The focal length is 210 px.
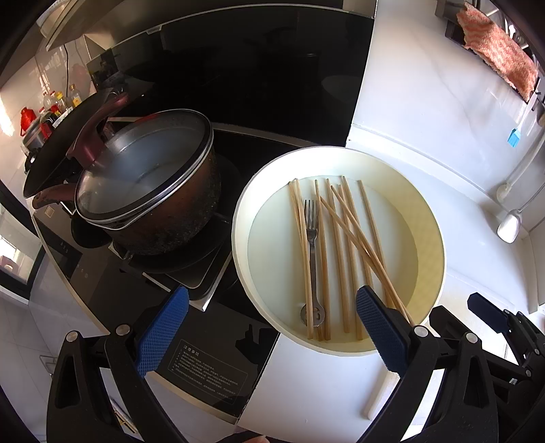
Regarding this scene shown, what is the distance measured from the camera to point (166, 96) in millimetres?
431

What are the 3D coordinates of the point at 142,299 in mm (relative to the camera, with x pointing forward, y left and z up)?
(269, 204, -112)

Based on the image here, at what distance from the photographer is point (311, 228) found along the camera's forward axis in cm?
29.0

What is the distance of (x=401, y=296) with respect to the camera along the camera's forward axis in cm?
24.1

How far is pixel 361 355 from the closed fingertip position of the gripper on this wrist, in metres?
0.129

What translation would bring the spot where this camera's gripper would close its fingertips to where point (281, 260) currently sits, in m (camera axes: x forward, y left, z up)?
(0.141, -0.011, -0.008)

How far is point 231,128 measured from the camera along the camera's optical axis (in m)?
0.450

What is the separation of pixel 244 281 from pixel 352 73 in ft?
1.128

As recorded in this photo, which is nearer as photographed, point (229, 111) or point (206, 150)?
point (206, 150)

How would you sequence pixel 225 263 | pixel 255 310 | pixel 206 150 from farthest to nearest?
pixel 225 263 → pixel 255 310 → pixel 206 150

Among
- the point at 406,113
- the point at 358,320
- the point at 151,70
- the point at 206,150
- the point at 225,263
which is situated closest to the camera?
the point at 206,150

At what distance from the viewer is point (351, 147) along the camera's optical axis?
0.423m

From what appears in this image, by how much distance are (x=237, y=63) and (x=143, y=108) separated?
1.387 ft

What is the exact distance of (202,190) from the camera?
0.701 feet

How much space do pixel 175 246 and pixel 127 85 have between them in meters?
0.778

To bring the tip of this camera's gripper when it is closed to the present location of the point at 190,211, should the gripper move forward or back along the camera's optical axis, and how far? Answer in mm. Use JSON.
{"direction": "forward", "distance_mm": 78}

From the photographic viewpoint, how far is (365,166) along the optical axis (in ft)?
1.012

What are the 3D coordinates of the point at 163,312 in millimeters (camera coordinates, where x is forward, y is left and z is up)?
(78, 49, -37)

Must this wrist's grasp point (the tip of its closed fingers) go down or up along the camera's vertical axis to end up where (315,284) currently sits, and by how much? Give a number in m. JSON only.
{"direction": "down", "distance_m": 0.035}

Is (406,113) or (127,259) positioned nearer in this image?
(127,259)

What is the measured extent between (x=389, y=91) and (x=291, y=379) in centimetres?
51.9

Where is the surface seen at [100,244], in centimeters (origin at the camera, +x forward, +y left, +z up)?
(31.4, 34.5, -3.4)

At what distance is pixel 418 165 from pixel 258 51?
1.395 feet

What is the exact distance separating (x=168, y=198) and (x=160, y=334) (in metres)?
0.130

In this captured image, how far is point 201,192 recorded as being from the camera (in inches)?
8.30

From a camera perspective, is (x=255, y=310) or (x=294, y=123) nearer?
(x=255, y=310)

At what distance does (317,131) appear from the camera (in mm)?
380
